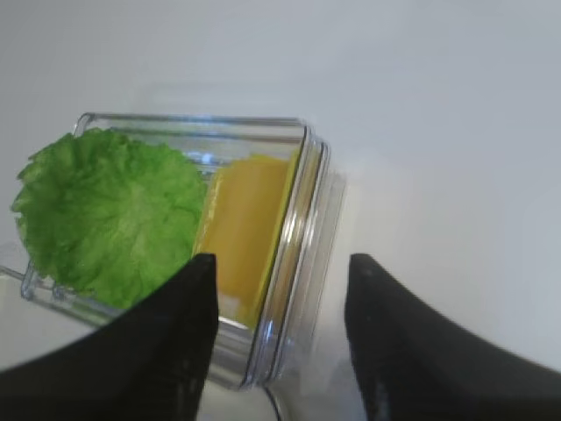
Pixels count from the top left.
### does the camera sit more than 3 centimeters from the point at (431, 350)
Yep.

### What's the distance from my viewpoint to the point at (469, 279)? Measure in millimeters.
About 231 millimeters.

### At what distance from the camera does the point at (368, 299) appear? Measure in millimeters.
About 95 millimeters.

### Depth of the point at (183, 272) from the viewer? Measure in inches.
About 4.0 inches.

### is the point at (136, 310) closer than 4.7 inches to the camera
Yep.

